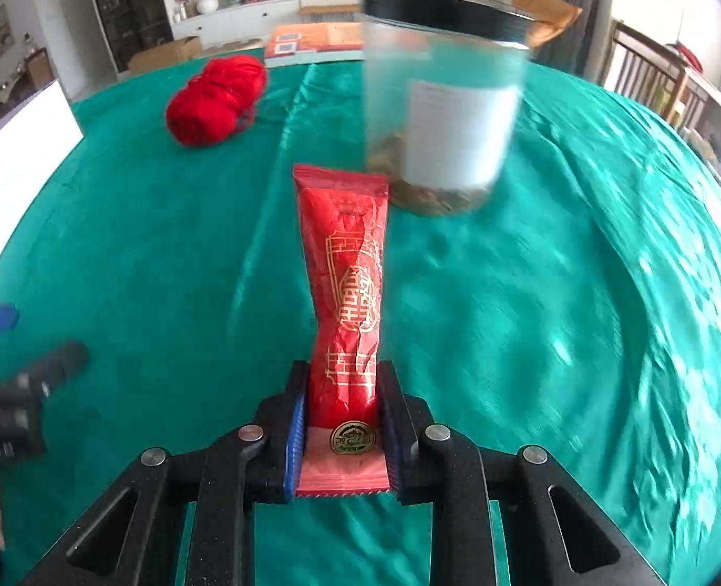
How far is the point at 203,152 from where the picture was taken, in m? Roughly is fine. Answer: 0.22
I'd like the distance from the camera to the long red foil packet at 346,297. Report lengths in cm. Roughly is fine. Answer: 10
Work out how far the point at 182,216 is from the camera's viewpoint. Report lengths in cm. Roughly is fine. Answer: 18
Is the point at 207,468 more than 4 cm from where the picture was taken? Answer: Yes.
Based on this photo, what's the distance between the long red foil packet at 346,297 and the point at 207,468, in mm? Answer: 63
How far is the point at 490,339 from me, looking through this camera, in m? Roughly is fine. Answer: 0.13
